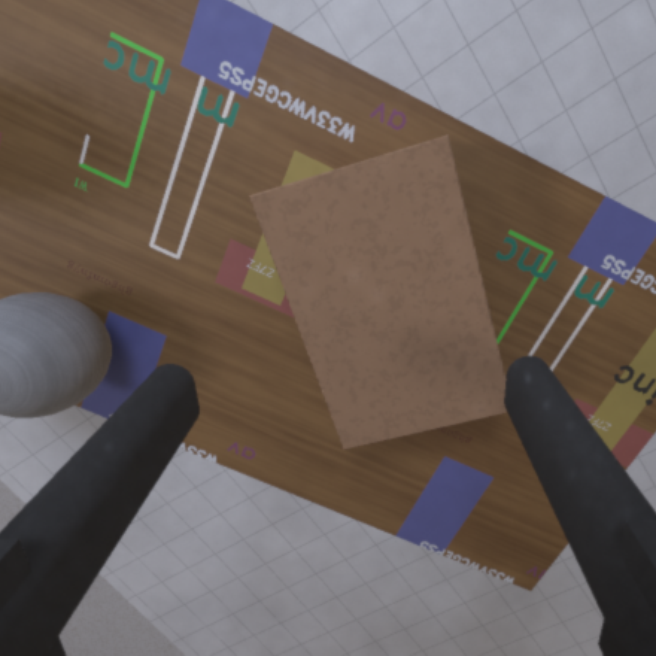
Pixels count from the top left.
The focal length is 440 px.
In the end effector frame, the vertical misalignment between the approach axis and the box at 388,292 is 1.0 cm up.
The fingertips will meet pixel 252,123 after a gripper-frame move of 5.6 cm left, 8.4 cm up and 12.3 cm forward.
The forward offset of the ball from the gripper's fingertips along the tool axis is 6.6 cm.
